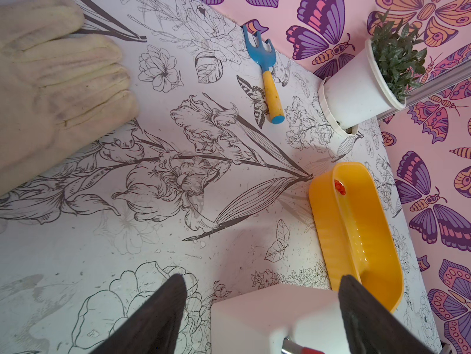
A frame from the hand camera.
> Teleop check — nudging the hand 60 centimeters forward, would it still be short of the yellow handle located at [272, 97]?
No
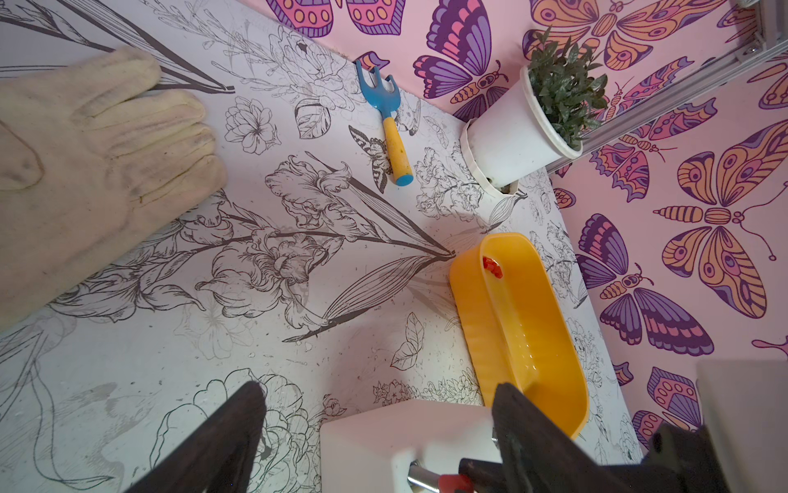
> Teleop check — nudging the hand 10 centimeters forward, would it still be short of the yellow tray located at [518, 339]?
Yes
